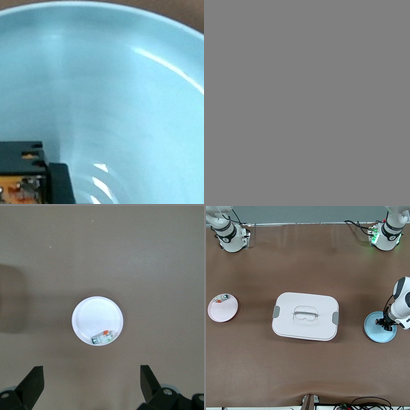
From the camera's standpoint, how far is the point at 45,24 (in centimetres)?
14.5

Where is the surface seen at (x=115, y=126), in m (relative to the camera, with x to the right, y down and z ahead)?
(0.005, 0.009, 0.165)

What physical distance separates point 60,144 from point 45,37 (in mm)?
43

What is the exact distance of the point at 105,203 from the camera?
0.567 feet

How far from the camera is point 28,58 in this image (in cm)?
15.2

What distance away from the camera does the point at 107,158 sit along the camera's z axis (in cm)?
16.8

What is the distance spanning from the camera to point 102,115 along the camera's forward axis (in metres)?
0.163

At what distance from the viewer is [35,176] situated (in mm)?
136

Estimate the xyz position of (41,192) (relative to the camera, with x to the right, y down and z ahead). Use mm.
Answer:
(-20, 30, 138)

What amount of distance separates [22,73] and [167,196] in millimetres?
75

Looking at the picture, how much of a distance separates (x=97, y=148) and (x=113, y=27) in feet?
0.161

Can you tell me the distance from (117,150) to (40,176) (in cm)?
4.1

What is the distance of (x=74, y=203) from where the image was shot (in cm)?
13.6

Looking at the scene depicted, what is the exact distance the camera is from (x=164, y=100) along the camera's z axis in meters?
0.164

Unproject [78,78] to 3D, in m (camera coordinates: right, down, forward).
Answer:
(-0.009, -0.009, 0.158)

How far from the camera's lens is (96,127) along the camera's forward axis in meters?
0.164
